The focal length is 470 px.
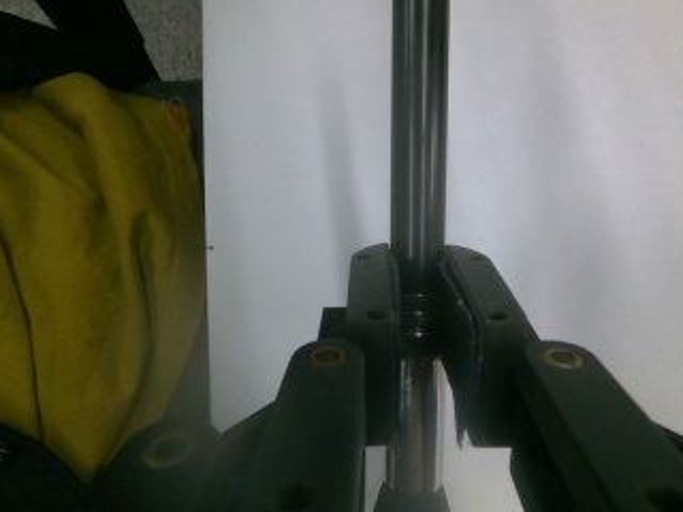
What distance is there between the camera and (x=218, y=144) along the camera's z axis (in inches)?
8.44

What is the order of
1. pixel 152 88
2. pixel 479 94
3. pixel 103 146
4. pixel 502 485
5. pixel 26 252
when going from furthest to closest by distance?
pixel 152 88 > pixel 103 146 > pixel 26 252 > pixel 479 94 > pixel 502 485

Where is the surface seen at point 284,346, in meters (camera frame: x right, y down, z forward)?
(-0.023, 0.037, 0.193)

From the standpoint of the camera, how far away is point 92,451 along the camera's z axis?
0.25m

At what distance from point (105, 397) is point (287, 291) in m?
0.13

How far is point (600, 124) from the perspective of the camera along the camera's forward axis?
18.9 cm

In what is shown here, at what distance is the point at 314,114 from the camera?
0.21m

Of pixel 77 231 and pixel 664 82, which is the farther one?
pixel 77 231

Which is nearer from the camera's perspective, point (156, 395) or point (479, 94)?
point (479, 94)

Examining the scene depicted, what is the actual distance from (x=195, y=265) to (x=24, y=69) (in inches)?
6.77

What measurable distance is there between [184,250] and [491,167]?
0.19 meters

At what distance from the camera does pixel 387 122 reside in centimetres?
20.3

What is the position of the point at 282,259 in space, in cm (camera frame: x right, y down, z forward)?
(-2.4, 0.1, 20.0)

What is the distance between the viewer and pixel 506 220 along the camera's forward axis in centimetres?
18.8

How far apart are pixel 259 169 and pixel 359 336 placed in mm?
151

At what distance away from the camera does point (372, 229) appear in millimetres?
196

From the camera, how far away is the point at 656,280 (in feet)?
0.57

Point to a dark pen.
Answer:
[419, 161]
